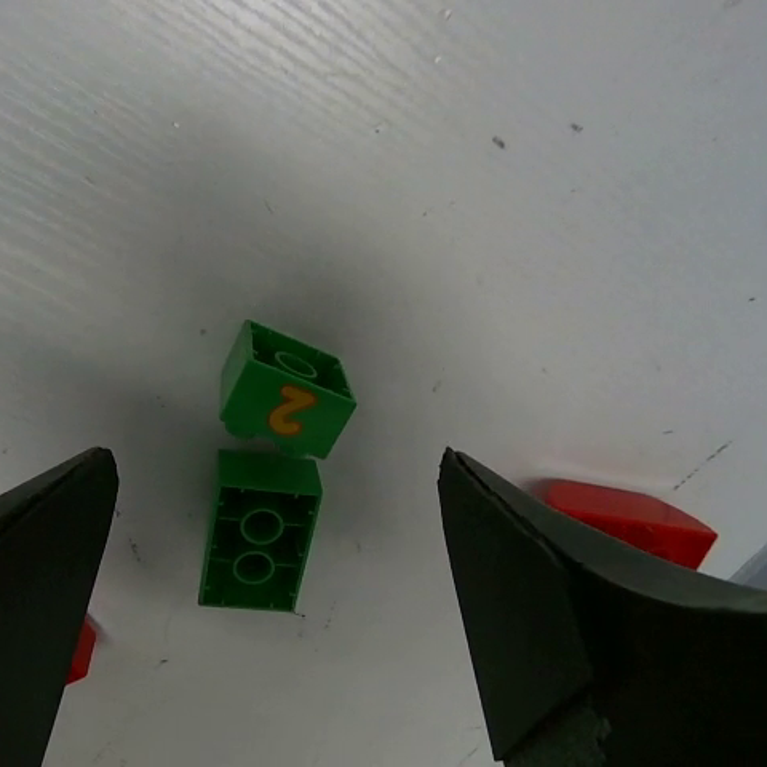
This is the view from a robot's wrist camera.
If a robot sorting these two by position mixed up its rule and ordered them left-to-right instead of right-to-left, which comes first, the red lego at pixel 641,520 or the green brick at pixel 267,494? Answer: The green brick.
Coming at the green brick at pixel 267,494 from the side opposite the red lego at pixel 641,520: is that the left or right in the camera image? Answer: Left.
